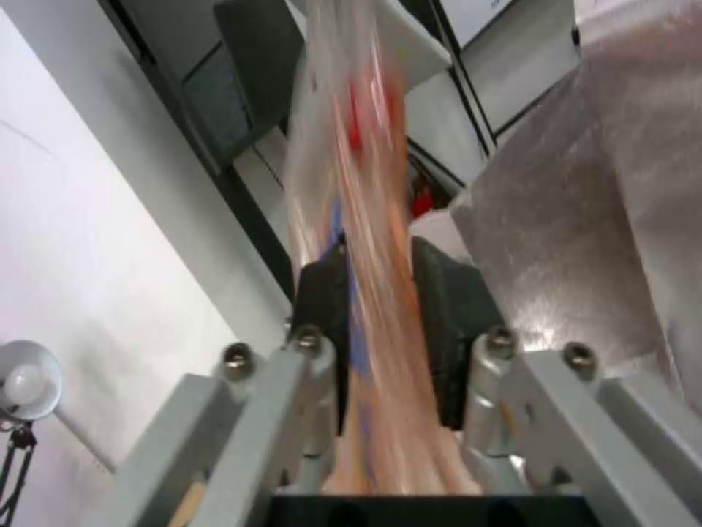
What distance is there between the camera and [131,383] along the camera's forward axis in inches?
33.66

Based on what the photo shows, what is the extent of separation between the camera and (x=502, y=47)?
2.615 metres

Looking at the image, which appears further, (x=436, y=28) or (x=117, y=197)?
(x=436, y=28)

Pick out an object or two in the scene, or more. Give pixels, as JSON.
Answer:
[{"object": "tray", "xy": [370, 220]}]

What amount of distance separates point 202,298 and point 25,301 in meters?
0.426

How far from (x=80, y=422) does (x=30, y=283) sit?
0.313m

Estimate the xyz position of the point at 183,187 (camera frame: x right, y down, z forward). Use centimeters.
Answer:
(-37.4, -12.9, 79.4)

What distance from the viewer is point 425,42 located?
55.54 inches

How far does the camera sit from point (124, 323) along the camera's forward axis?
2.602ft

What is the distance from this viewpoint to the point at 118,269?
2.441 ft

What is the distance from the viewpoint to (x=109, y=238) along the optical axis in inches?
28.28

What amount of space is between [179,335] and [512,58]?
2.744 m

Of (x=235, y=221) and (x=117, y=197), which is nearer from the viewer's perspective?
(x=117, y=197)

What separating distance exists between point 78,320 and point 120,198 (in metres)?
0.283

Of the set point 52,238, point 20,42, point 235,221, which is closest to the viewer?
point 20,42

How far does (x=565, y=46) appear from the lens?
259.6 centimetres

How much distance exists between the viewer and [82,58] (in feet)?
2.254

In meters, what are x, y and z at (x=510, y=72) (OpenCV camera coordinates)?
(1.200, -1.083, 2.672)
